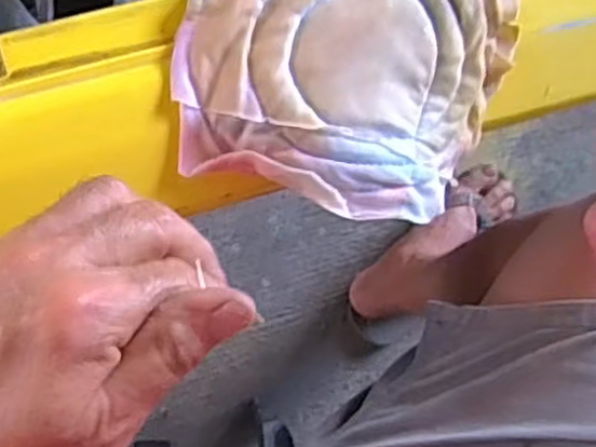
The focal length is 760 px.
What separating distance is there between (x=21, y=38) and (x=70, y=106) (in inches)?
1.74

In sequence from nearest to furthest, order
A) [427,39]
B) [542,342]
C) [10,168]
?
[10,168]
[427,39]
[542,342]

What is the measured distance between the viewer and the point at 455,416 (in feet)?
1.599

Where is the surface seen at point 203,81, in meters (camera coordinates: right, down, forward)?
(-0.044, -0.067, 0.356)

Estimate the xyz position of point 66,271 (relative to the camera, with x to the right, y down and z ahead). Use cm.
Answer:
(-7.7, 1.6, 24.6)

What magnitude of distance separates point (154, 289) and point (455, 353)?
0.308 metres

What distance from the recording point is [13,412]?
233 mm

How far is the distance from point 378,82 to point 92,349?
199 millimetres

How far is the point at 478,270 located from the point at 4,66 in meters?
0.468

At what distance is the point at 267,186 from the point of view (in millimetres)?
386

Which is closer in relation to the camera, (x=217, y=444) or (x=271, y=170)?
(x=271, y=170)

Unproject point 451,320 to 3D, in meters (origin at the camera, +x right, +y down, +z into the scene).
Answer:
(0.101, 0.065, 0.534)

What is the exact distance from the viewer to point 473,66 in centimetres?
39.6

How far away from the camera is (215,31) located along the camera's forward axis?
0.359 meters

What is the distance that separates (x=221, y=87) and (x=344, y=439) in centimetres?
26.2

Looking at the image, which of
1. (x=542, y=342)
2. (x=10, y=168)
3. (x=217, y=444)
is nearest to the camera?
(x=10, y=168)

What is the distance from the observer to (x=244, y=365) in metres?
0.955

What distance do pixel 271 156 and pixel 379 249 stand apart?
0.658 meters

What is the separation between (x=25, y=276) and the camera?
0.804ft

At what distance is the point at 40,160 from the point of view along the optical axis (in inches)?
13.41

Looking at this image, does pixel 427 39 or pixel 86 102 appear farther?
pixel 427 39

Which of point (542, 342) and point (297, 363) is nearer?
point (542, 342)

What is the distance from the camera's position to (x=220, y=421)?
0.942 m
